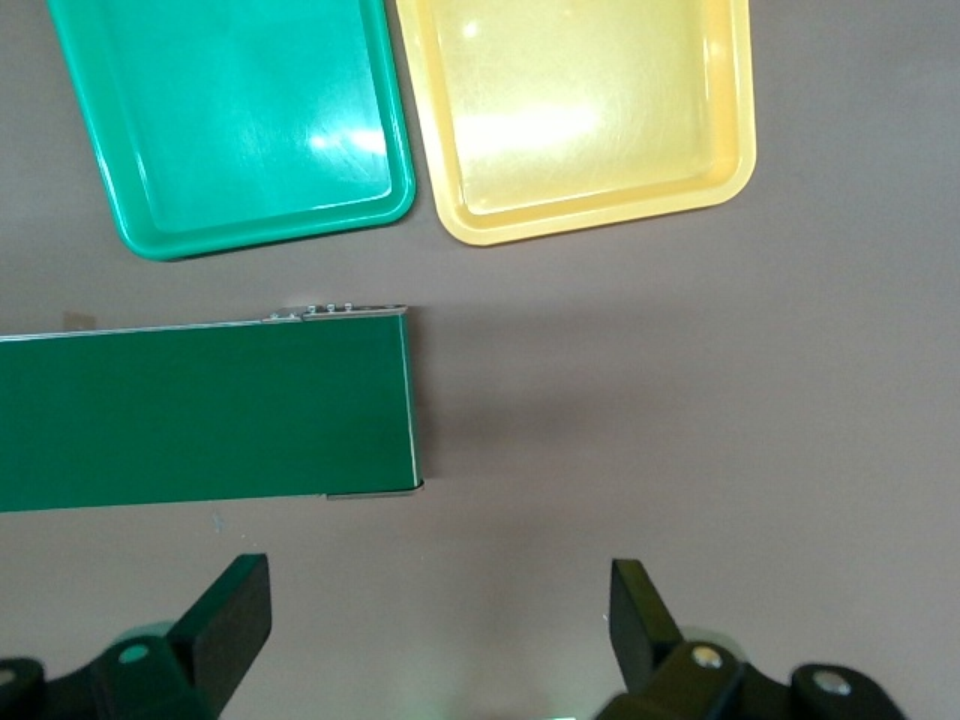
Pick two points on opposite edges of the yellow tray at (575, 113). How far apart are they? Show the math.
Physical size ≈ 26.4 cm
Opposite edges: (422, 124), (751, 107)
Apparent size = √((751 − 422)² + (124 − 107)²) = 329 px
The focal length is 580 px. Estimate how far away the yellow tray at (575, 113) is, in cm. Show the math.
Distance from the camera = focal length × physical size / apparent size = 580 × 26.4 / 329 = 46.5 cm
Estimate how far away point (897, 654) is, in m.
0.627
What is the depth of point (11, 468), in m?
0.480
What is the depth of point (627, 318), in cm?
53.0
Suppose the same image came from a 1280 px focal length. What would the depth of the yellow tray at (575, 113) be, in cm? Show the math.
Distance from the camera = focal length × physical size / apparent size = 1280 × 26.4 / 329 = 102.7 cm
